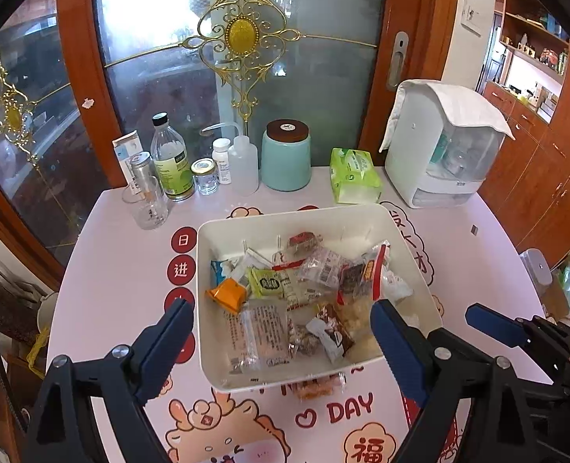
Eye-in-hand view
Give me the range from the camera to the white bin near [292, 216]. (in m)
Its depth is about 0.374 meters.
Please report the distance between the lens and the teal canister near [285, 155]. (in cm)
Its depth is about 45.4 centimeters.
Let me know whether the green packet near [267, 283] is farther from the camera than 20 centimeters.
Yes
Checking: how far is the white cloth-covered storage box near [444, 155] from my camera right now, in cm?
Looks like 42.7 centimeters.
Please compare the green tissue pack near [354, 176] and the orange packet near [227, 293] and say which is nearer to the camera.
The orange packet, I think.
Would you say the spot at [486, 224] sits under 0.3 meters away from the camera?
No
